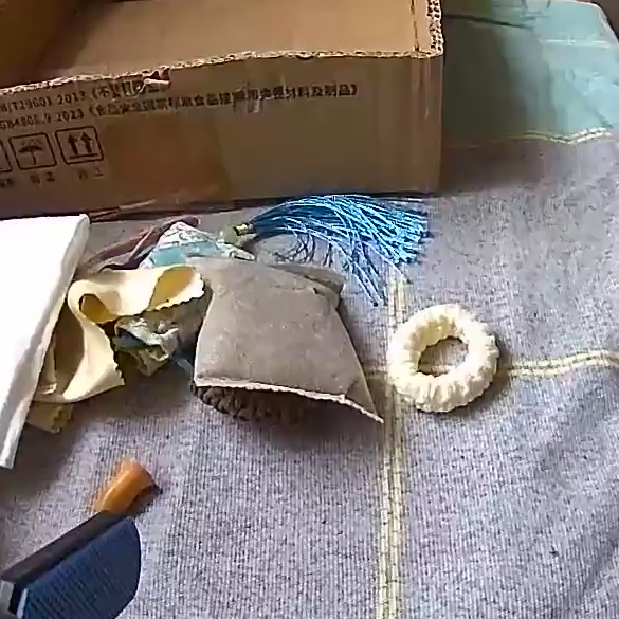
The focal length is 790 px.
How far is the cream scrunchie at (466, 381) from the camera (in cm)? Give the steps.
Actual size: about 4.2 cm
Edges: (404, 322), (478, 396)
Apparent size = sqrt((478 - 404)^2 + (396 - 322)^2) = 105 px
Depth = focal length * actual size / apparent size = 790 * 4.2 / 105 = 31.6 cm
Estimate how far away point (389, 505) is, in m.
0.269
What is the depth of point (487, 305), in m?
0.333
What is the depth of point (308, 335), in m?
0.282
